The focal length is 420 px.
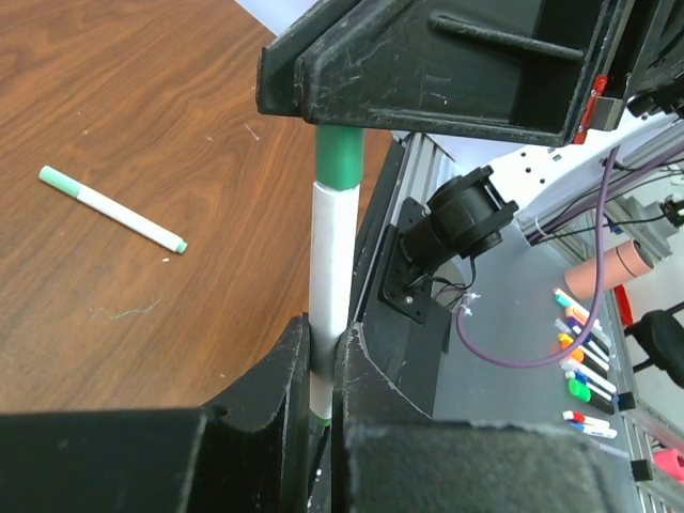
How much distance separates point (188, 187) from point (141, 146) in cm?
5.8

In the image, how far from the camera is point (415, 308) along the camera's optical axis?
503 mm

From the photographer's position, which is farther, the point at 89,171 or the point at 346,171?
the point at 89,171

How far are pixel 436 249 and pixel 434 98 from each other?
41.0 centimetres

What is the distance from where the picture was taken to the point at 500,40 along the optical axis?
0.10 metres

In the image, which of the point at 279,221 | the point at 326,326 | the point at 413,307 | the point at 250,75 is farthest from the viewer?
the point at 250,75

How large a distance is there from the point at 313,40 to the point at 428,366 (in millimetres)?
427

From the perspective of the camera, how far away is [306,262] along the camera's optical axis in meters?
0.45

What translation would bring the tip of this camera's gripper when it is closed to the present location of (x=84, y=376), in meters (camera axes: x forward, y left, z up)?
(0.135, 0.173, -0.056)

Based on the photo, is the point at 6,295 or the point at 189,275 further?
the point at 189,275

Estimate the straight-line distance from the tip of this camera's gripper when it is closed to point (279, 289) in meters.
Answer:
0.27

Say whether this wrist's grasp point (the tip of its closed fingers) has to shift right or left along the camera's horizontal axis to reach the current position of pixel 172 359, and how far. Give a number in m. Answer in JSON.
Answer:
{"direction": "left", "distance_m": 0.129}

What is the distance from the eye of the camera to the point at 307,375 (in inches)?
4.62

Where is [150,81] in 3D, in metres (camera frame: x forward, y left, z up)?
(0.443, 0.213, 0.191)

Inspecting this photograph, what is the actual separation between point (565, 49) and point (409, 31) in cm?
4.7

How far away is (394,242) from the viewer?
546 mm

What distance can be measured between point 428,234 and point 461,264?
0.477ft

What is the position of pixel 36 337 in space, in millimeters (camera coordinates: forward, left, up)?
(278, 210, -52)

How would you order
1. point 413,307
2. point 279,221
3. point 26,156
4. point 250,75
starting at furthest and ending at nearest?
point 250,75
point 413,307
point 279,221
point 26,156

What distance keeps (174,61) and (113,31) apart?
0.07m

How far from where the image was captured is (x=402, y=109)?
96 millimetres

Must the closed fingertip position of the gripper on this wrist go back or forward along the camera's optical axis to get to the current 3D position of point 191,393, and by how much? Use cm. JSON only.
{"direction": "forward", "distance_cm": 17.1}

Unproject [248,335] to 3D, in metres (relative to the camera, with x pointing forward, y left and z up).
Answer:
(0.371, 0.089, -0.067)

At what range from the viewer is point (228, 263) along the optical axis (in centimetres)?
39.4

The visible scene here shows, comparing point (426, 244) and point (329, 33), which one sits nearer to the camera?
point (329, 33)

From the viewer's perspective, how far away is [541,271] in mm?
764

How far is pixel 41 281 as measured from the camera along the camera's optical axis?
294 mm
